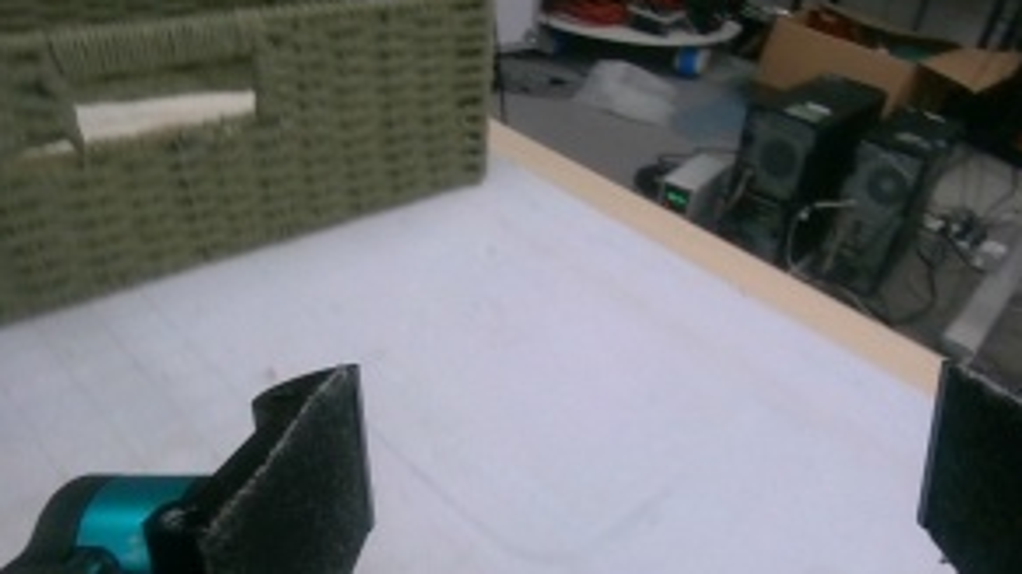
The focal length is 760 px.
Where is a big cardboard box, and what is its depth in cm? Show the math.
Location: (929, 71)
Edge pixels: (766, 42), (1000, 83)
Size in the image = √((1000 - 766)² + (83 - 42)²) = 238 px
Actual size ≈ 72.9 cm
Distance from the camera = focal length · actual size / size in the image = 760 · 72.9 / 238 = 232.8 cm
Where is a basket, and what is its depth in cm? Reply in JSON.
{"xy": [1, 215], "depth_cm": 32.2}
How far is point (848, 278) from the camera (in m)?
1.731
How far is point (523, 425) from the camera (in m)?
0.336
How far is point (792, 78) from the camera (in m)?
2.537
